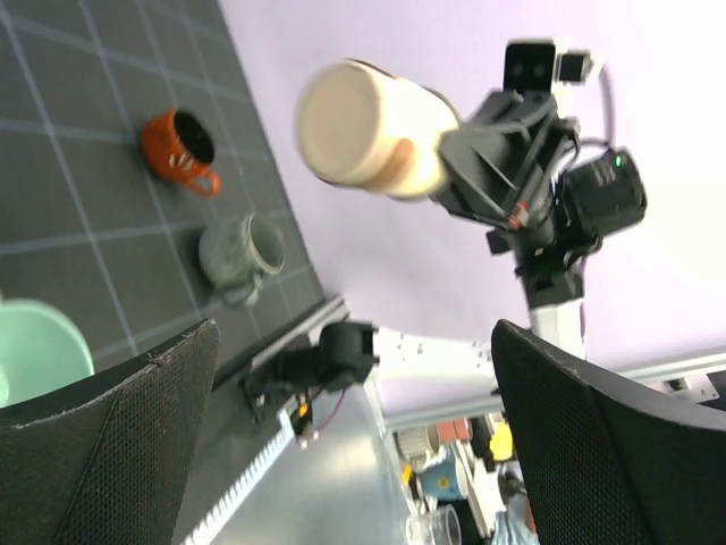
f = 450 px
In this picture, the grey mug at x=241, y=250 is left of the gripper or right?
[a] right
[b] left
b
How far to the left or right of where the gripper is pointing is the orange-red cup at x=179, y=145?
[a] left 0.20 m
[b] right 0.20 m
a
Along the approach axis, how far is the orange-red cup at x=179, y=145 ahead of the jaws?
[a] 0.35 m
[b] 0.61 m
a
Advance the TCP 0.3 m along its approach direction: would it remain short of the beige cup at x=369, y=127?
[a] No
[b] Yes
a
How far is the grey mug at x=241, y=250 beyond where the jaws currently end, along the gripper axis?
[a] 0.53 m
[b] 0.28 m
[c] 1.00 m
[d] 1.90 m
b
